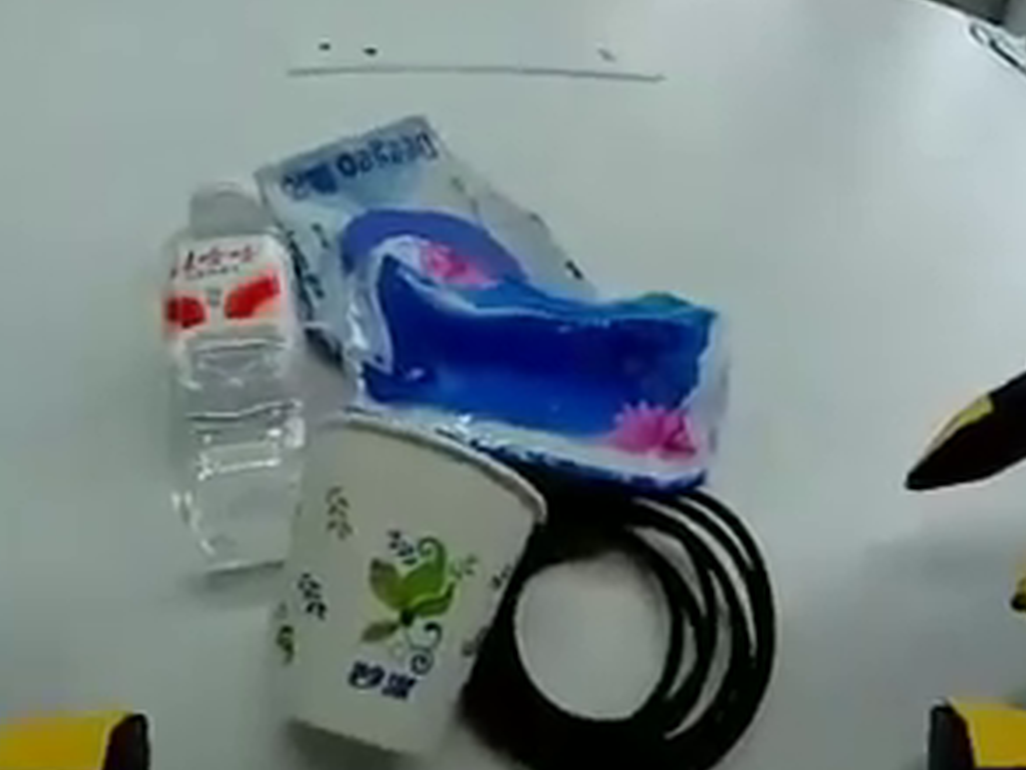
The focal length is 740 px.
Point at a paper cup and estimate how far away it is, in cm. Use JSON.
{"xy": [414, 526], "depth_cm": 18.5}
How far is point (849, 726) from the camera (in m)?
0.241
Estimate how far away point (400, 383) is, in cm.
26.8
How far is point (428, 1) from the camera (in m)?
0.579
